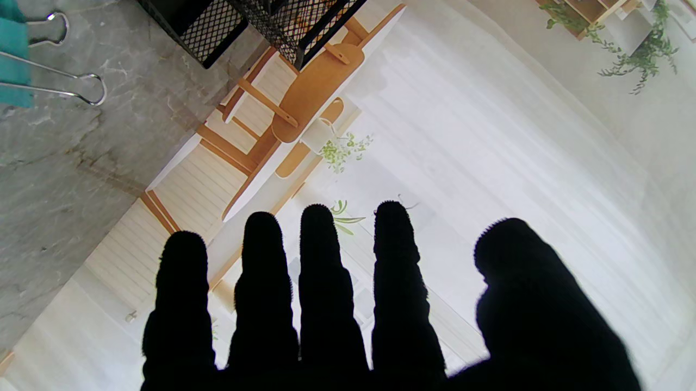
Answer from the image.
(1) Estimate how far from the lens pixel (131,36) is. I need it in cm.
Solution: ~20.7 cm
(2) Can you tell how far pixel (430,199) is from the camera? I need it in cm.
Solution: ~43.0 cm
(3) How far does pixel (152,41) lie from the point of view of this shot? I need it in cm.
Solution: ~22.8 cm
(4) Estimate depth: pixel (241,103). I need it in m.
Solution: ~0.454 m
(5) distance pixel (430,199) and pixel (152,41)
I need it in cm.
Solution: ~36.4 cm
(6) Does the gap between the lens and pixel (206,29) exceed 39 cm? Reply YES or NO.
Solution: NO
